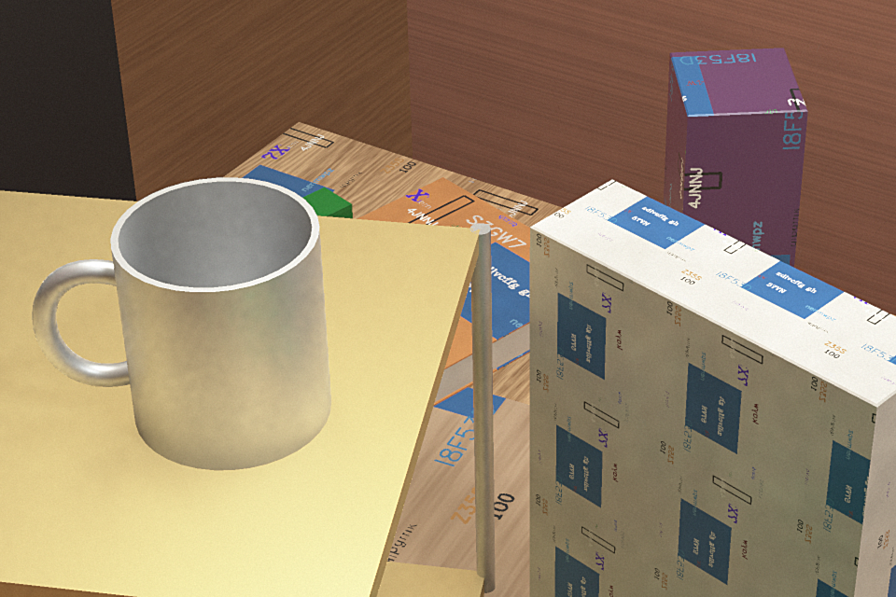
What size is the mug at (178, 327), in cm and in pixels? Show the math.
Actual size ~ 12.0 cm
Opposite edges: (36, 337), (325, 317)
Size in the image = sqrt((325 - 36)**2 + (337 - 317)**2) = 290 px
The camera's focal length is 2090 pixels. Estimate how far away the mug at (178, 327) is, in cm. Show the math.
Distance from the camera = focal length * actual size / size in the image = 2090 * 12.0 / 290 = 86.5 cm
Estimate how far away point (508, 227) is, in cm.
138.9
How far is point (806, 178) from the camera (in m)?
1.527
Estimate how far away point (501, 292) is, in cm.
132.7
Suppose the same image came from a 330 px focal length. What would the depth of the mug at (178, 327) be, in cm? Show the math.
Distance from the camera = focal length * actual size / size in the image = 330 * 12.0 / 290 = 13.7 cm
